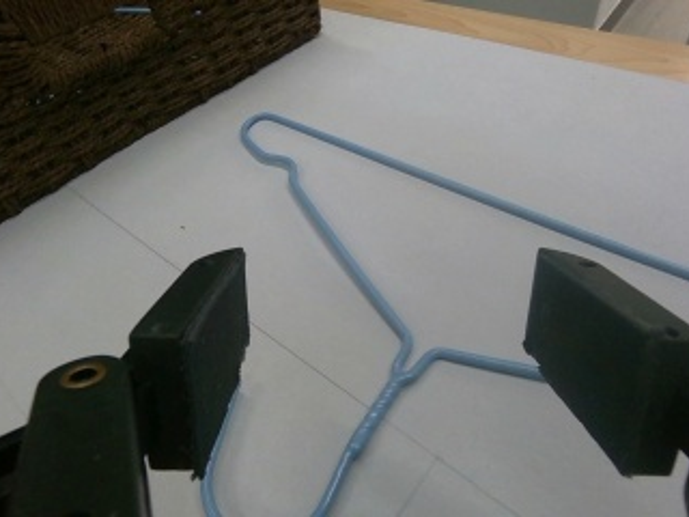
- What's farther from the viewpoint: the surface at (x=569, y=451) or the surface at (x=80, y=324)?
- the surface at (x=80, y=324)
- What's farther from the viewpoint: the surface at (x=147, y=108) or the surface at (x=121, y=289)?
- the surface at (x=147, y=108)
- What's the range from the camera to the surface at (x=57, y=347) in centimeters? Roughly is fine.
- about 22 cm
